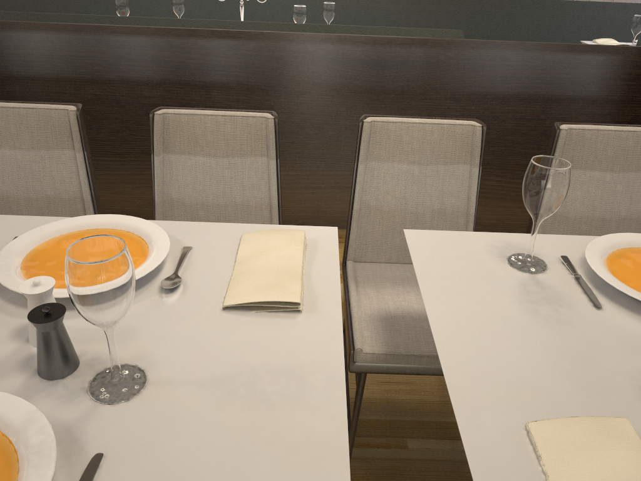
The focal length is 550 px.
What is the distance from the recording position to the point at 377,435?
1707 mm

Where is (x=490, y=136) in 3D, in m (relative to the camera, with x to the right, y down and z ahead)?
(0.82, -0.39, 2.69)

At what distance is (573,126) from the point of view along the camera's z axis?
1.60 m

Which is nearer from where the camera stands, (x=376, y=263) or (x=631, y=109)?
(x=376, y=263)

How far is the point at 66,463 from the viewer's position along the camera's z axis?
692 mm

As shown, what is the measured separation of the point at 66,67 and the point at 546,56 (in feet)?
7.21

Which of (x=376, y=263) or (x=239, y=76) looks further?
(x=239, y=76)

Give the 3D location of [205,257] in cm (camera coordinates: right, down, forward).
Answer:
(-24, 8, 115)

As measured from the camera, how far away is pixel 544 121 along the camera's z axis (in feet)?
8.71

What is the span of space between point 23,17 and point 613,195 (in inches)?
102

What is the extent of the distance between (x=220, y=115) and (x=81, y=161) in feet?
1.41

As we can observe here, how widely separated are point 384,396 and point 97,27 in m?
1.98

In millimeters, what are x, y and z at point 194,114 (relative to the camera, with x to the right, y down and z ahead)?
(-359, -291, 1580)

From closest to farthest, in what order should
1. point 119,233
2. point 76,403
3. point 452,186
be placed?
point 76,403 < point 119,233 < point 452,186

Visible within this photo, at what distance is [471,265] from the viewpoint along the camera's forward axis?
116cm

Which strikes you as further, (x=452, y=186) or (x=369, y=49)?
(x=369, y=49)

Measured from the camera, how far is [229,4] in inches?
176

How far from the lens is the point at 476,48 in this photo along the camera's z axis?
2.51m

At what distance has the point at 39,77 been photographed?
2571 mm

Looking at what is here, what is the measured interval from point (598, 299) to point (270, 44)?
188 cm

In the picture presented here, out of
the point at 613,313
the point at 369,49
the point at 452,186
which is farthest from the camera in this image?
the point at 369,49

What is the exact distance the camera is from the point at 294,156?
2.74 meters

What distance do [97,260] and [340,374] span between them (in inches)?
15.5
